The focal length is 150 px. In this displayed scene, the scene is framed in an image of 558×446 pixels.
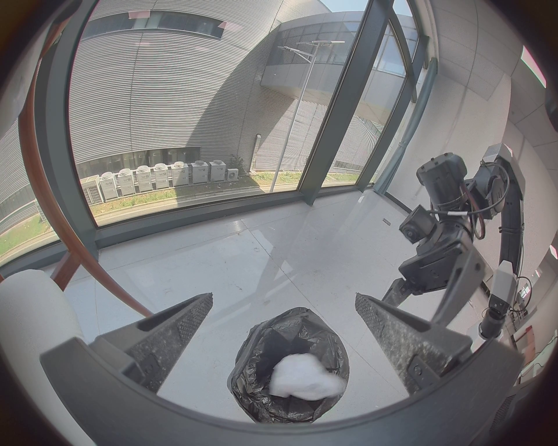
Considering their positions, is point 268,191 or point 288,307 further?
point 268,191

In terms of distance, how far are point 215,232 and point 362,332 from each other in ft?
2.96

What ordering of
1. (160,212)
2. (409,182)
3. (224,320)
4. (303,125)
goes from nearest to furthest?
(224,320) → (160,212) → (303,125) → (409,182)

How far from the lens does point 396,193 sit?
2.53m

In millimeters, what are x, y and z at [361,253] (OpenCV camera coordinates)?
(616, 225, 1039)

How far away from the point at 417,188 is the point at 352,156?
6.145 ft

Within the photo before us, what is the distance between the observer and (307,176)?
119.6 centimetres

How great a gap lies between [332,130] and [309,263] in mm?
920

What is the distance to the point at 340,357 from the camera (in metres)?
0.25

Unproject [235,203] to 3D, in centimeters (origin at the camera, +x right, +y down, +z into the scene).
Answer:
(-27.1, -12.5, 92.8)

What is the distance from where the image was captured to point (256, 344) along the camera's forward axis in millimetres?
246

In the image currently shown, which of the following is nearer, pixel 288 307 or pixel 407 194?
pixel 288 307

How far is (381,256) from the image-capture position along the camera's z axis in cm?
109.2

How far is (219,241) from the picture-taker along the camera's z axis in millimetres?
757

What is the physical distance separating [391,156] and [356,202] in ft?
4.71

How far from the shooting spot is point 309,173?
1.17 meters

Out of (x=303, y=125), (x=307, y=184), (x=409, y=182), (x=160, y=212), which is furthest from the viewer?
(x=409, y=182)

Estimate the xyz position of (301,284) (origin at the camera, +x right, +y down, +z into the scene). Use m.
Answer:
(0.110, 0.295, 0.701)

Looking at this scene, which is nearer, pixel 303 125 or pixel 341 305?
pixel 341 305

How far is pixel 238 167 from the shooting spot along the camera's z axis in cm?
80.9

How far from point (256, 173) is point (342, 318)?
0.92 meters

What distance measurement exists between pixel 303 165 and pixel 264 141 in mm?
456

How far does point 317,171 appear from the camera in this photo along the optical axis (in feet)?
3.67
